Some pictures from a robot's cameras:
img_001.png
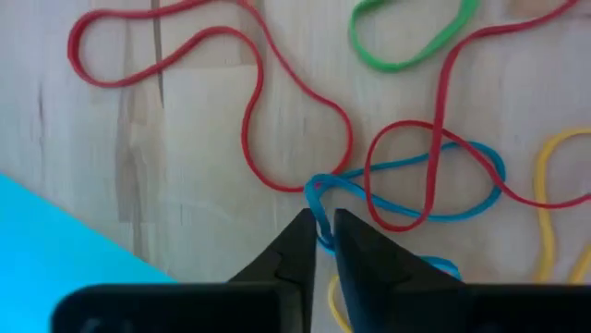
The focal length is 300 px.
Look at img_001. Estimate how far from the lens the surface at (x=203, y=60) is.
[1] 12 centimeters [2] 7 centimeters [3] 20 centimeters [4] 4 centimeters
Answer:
1
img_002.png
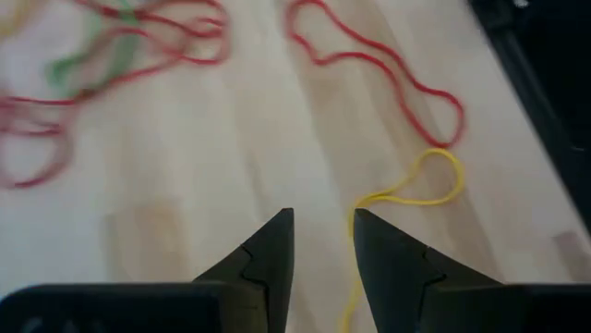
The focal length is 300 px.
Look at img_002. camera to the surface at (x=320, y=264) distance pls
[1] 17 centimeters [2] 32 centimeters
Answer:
1
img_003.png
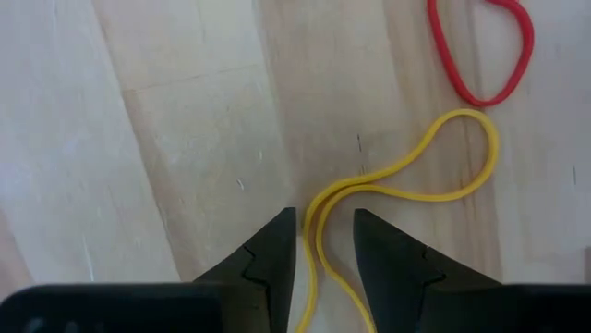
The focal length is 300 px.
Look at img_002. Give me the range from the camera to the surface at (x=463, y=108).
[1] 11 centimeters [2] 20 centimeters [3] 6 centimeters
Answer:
2
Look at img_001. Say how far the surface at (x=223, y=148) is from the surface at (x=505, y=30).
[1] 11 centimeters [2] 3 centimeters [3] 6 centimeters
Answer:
1
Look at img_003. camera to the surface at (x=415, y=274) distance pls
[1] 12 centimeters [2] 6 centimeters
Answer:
2
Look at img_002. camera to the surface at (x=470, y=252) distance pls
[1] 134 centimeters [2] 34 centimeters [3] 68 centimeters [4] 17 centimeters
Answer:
4
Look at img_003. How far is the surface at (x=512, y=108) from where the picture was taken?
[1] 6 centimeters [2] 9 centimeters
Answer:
2
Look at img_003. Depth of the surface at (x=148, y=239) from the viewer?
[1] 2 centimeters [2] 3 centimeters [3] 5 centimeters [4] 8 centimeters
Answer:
4
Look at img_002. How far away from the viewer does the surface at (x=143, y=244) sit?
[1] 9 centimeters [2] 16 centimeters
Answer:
2
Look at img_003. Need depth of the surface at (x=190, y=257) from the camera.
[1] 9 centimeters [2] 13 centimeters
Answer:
1
